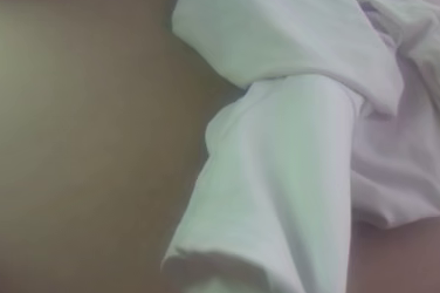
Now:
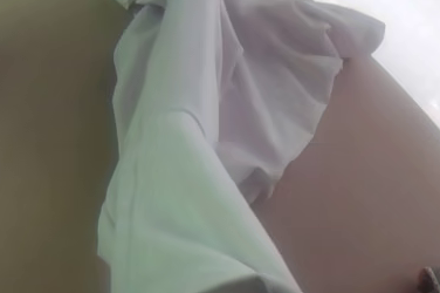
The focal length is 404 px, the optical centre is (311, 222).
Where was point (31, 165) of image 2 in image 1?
[163, 92]
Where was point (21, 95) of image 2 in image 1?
[158, 22]
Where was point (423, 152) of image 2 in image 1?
out of view
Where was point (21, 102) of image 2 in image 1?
[158, 29]
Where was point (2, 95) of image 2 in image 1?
[137, 19]
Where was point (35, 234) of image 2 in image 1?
[160, 162]
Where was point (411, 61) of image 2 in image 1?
out of view
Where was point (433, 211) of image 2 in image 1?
out of view
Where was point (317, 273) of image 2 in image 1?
out of view
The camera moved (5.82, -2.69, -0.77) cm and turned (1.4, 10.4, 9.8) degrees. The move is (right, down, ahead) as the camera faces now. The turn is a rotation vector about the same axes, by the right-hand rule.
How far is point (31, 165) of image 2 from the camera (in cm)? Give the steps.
Match in image 1: (163, 92)
Lens distortion: too large to triangulate
Depth by eye: about 31.6 cm
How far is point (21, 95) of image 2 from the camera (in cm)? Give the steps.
Match in image 1: (158, 22)
Lens distortion: too large to triangulate
Depth by eye: about 33.4 cm
